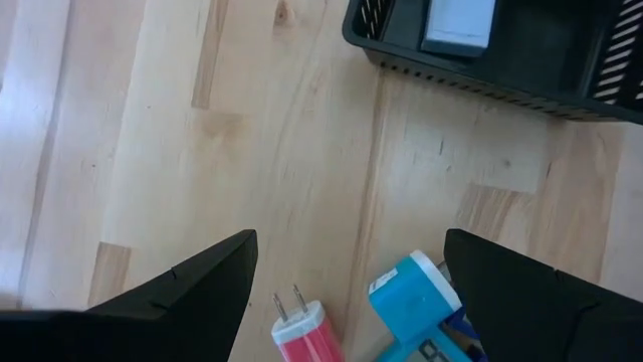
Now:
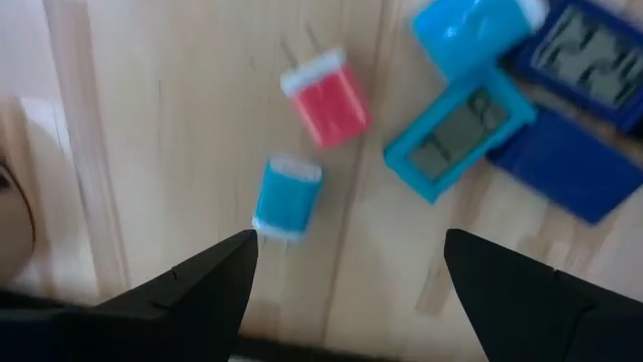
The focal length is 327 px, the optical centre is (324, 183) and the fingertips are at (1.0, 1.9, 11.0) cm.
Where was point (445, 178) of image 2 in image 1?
out of view
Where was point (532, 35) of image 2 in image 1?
[455, 311]
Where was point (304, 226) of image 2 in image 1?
out of view
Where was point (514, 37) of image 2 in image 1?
[443, 315]
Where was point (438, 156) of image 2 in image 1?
out of view
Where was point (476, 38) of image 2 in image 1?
[416, 315]
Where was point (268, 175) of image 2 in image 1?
out of view
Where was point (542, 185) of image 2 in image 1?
out of view
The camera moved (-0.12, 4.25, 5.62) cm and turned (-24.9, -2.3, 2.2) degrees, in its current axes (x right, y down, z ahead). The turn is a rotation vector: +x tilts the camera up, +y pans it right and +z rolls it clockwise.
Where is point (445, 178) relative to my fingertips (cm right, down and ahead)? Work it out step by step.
Same point in image 1: out of view, so can't triangulate
Depth by eye ≈ 15.8 cm
Right of the camera = (x - centre x) × depth / focal length = (445 - 324) × 15.8 / 327 = 5.8 cm
Down from the camera = (y - centre y) × depth / focal length = (178 - 183) × 15.8 / 327 = -0.2 cm
Offset = (right, down, depth) - fingertips = (5.8, -0.2, 15.8) - (1.0, 1.9, 11.0) = (4.8, -2.1, 4.8) cm
Would the fingertips close on that exact spot? no
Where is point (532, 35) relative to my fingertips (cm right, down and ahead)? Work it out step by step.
Same point in image 1: (455, 311)
Lens distortion: small
With the camera's turn undone = (455, 311) rotated by (24.9, 2.3, -2.2) degrees = (463, 159)
Parallax in y = 159 - 35 = 124 px
Pixels from centre = 159 - 183 = -24 px
Depth = (focal length × move down - pixels from centre × move ahead) / parallax = (327 × 4.25 - (-24) × 5.62) / 124 = (1389.75 - (-134.88)) / 124 = 1524.63 / 124 = 12.3 cm
Right of the camera ≈ 8.0 cm
Down from the camera ≈ -5.7 cm
Offset = (right, down, depth) - fingertips = (8.0, -5.7, 12.3) - (1.0, 1.9, 11.0) = (7.0, -7.6, 1.3) cm
Would the fingertips close on that exact spot? no
